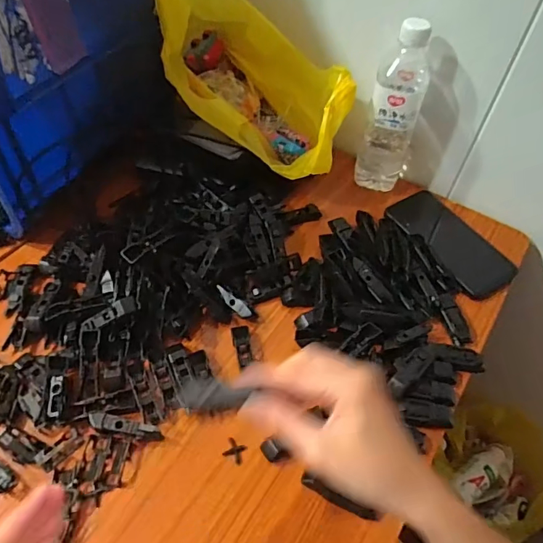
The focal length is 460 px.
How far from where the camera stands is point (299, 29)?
642 millimetres

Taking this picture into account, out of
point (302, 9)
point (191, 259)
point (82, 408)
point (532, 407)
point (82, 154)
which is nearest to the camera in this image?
point (82, 408)

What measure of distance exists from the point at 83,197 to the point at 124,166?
0.073 m

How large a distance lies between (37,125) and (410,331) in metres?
0.447

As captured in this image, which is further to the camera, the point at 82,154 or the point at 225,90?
the point at 225,90

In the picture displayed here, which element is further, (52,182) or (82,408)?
(52,182)

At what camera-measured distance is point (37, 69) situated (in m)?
0.479

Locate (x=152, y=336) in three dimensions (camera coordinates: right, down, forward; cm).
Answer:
(-12.2, 6.7, 47.4)

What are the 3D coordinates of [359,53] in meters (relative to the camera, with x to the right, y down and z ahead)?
(0.107, -0.267, 0.567)

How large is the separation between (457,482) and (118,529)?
0.628 metres

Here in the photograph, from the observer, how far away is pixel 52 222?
0.568m

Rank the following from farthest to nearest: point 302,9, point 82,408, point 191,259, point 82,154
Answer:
point 302,9 > point 82,154 > point 191,259 > point 82,408

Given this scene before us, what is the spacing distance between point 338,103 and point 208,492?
42.4cm

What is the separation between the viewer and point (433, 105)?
59.4cm

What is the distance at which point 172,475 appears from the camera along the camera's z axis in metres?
0.403

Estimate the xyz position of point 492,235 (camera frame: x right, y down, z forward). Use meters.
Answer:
(0.290, -0.047, 0.607)

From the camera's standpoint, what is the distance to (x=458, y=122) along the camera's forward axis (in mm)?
591

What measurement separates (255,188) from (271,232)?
0.095m

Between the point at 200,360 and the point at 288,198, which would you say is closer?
the point at 200,360

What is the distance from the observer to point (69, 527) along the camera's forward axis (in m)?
0.372

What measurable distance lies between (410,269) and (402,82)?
0.243m

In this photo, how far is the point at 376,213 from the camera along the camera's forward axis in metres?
0.623

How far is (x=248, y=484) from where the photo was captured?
402 mm
